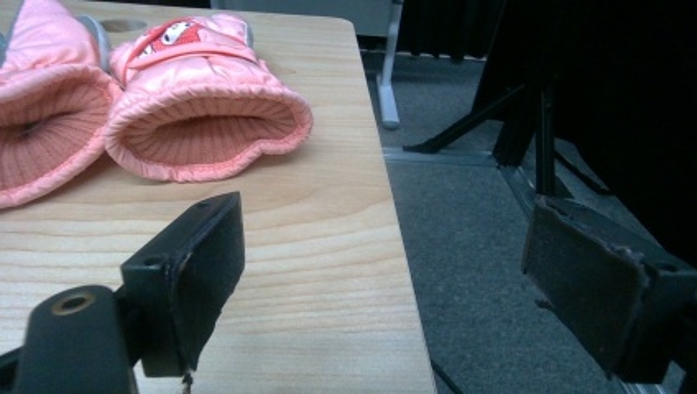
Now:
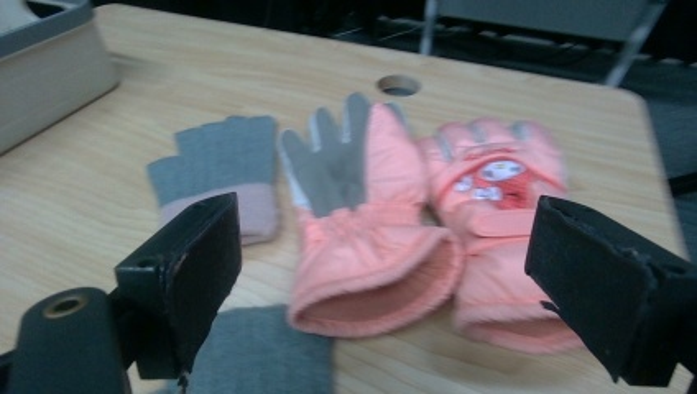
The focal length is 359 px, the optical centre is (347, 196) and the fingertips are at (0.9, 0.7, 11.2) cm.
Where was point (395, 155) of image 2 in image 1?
[48, 28]
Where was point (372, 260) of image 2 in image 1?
out of view
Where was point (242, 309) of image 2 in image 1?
out of view
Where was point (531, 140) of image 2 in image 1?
[220, 16]
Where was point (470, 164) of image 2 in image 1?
[151, 36]
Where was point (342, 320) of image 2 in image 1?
out of view
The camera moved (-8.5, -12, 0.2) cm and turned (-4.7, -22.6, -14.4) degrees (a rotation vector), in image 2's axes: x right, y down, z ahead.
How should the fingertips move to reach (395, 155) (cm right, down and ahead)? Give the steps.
In image 1: (48, 28)
Lens distortion: small
Without the rotation = (48, 28) rotated by (4.7, 22.6, 14.4) degrees = (271, -18)
Disparity in y = -18 − 155 = -173 px
Pixels from centre = -18 − 196 = -214 px
Depth = (focal length × move down − pixels from centre × move ahead) / disparity = (359 × (-12) − (-214) × 0.2) / (-173) = (-4308 − (-42.8)) / (-173) = -4265.2 / (-173) = 24.7 cm
Right of the camera = (x − centre x) × depth / focal length = (395 − 347) × 24.7 / 359 = 3.3 cm
Down from the camera = (y − centre y) × depth / focal length = (155 − 196) × 24.7 / 359 = -2.8 cm
Offset = (right, down, depth) − fingertips = (3.3, -2.8, 24.7) − (0.9, 0.7, 11.2) = (2.4, -3.5, 13.5) cm
Would closing now pinch that exact spot? no
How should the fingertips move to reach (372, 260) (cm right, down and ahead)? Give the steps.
In image 1: out of view, so can't triangulate
Estimated depth ≈ 18.5 cm
Right of the camera = (x − centre x) × depth / focal length = (372 − 347) × 18.5 / 359 = 1.3 cm
Down from the camera = (y − centre y) × depth / focal length = (260 − 196) × 18.5 / 359 = 3.3 cm
Offset = (right, down, depth) − fingertips = (1.3, 3.3, 18.5) − (0.9, 0.7, 11.2) = (0.4, 2.6, 7.3) cm
Would closing now pinch that exact spot? no
